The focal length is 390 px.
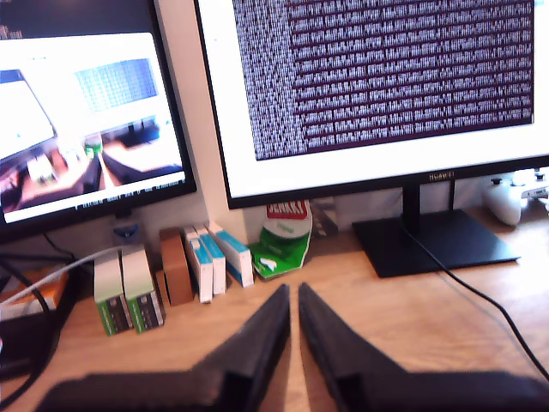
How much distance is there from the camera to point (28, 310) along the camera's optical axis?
48.6 cm

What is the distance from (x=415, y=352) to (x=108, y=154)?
16.52 inches

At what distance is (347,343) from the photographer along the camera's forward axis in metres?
0.090

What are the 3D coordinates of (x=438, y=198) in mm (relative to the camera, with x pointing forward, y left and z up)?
(684, -271, 27)

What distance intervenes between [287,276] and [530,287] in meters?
0.295

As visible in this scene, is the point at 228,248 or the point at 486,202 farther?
the point at 486,202

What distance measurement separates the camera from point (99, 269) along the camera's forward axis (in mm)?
521

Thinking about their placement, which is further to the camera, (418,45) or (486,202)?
(486,202)

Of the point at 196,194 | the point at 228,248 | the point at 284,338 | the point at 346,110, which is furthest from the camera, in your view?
the point at 196,194

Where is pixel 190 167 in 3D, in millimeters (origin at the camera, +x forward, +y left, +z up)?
(553, 133, 66)

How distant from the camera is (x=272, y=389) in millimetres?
94

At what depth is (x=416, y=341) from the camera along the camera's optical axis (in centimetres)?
39.0

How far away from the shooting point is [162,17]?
1.711 feet

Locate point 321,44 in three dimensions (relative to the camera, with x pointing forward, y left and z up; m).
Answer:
(0.461, -0.044, 0.201)

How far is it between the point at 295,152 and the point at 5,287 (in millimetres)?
429

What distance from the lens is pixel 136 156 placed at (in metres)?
0.509

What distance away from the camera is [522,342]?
36.1 cm

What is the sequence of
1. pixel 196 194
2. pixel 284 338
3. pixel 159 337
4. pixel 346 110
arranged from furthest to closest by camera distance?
1. pixel 196 194
2. pixel 346 110
3. pixel 159 337
4. pixel 284 338

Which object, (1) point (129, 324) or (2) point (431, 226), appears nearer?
(1) point (129, 324)

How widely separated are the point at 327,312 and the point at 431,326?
0.344m

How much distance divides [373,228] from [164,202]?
13.44 inches

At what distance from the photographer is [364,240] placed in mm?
605

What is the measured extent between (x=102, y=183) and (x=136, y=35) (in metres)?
0.190
